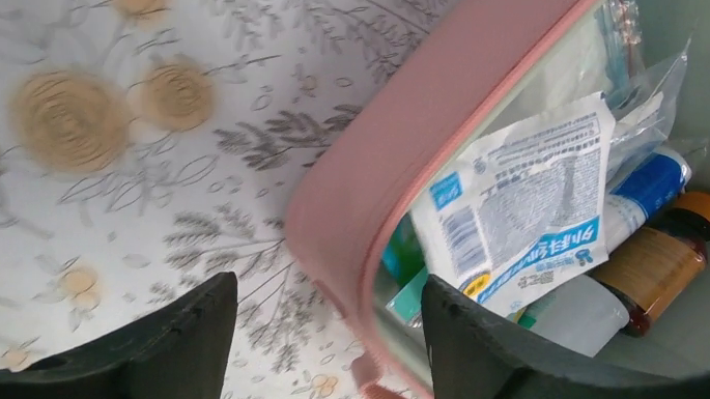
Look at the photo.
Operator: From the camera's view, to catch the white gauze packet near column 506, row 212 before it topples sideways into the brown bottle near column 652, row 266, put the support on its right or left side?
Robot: Right
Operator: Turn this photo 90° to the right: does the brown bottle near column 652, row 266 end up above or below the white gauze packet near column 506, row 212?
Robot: Below
